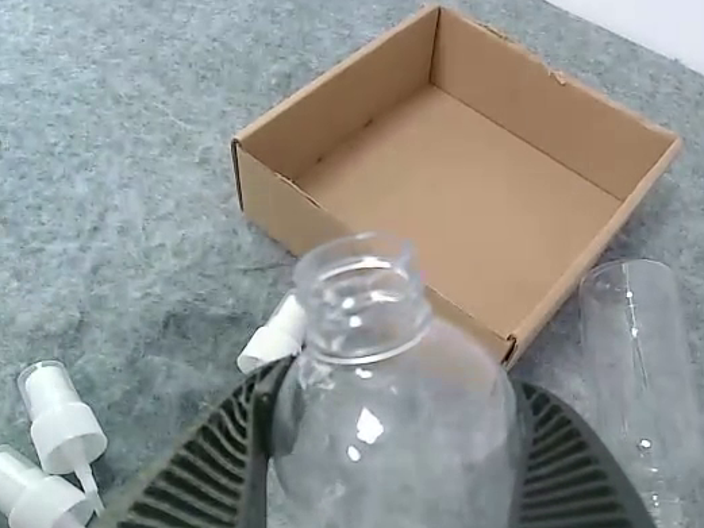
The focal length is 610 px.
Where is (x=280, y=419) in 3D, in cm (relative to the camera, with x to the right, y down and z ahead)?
(-1.3, 2.9, 11.5)

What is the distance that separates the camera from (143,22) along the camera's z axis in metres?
0.426

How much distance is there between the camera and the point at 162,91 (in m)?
0.389

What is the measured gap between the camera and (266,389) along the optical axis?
0.387 feet

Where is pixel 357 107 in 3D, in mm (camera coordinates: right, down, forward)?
(3, -93, 364)

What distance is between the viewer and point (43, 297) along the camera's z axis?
0.963 feet

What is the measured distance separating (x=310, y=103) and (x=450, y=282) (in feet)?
0.398

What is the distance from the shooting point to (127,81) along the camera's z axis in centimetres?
39.4

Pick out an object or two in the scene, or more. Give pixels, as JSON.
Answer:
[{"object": "clear bottle", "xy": [357, 288]}]

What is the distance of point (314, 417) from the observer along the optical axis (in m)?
0.109

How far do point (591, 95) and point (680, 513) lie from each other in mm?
217

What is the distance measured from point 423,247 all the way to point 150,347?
14.9cm

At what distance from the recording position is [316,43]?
0.429 metres

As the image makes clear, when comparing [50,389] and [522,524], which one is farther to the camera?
[50,389]

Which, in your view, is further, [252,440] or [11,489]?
[11,489]

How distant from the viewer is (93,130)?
36.6 centimetres

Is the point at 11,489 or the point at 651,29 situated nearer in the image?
the point at 11,489

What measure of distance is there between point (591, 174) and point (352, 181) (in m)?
0.144
